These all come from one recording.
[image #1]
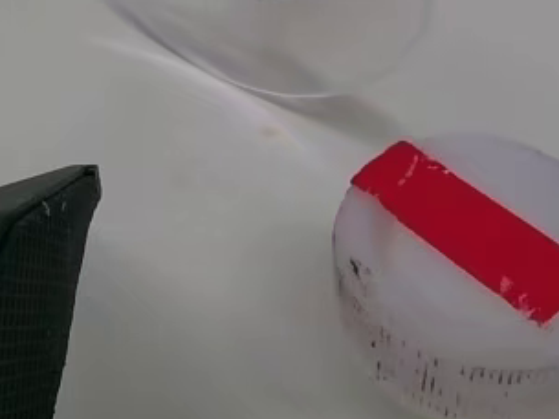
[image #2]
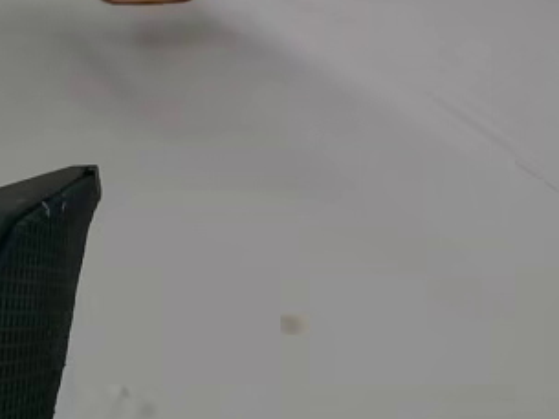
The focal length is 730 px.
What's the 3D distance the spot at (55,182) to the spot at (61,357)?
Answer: 2.2 cm
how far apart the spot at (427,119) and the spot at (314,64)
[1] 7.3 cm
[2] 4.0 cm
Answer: [1]
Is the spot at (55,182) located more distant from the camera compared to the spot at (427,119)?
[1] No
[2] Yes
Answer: [1]
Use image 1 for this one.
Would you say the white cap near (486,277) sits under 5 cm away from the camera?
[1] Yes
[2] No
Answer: [2]
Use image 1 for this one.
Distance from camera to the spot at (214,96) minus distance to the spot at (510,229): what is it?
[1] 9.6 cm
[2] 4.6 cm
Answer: [1]
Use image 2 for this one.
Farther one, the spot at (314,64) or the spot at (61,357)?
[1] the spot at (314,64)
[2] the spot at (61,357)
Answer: [1]
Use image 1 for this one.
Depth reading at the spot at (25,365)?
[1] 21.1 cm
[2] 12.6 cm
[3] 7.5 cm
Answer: [3]
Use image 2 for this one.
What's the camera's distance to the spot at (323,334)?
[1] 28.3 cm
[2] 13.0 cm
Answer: [1]
